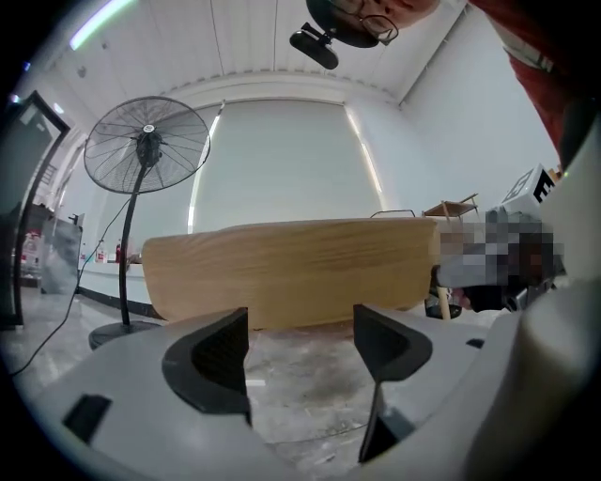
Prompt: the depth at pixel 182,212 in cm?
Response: 101.5

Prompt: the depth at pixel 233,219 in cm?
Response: 106.5

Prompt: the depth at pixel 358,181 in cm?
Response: 131.6

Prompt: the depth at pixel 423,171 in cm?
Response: 126.0

